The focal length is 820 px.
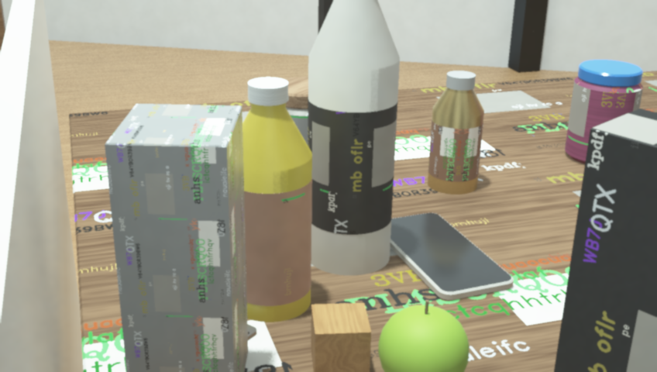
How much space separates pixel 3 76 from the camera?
0.55 metres

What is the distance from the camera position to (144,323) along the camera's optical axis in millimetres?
514

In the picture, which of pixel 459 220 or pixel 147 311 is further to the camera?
pixel 459 220

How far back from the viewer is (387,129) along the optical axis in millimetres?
681

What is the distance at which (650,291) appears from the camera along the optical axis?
469 mm

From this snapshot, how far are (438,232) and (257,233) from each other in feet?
0.75

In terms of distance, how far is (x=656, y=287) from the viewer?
0.47 meters

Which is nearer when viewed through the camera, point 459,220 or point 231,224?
point 231,224

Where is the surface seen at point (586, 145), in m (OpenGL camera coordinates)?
(0.304, 0.048, -0.964)

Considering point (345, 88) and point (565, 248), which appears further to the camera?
point (565, 248)

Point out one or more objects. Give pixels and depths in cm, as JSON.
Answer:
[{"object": "jar", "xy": [600, 100], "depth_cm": 93.8}, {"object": "box", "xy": [180, 237], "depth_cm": 49.0}, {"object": "block", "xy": [340, 338], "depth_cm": 56.8}, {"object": "bottle", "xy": [276, 206], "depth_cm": 61.1}]

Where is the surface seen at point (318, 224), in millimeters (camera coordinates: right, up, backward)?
(-8, -33, -714)

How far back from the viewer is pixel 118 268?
0.50 m

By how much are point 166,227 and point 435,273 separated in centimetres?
29.7

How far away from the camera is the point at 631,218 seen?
1.527 feet

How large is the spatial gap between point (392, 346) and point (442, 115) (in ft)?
1.22

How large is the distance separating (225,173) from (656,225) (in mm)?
244

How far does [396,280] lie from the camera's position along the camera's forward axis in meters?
0.71
